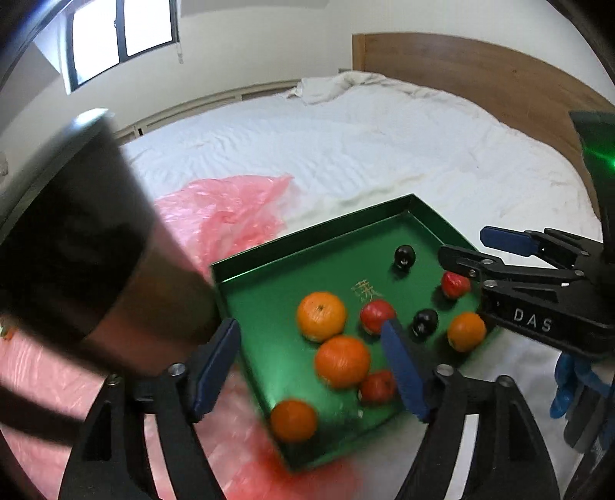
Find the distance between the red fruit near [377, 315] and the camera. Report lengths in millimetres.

202

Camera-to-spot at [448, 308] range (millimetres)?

227

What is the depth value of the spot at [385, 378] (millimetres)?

161

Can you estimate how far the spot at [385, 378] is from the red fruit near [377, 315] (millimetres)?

59

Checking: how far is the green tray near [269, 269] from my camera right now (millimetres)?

274

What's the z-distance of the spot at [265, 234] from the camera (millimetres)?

296

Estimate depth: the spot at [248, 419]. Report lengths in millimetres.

158

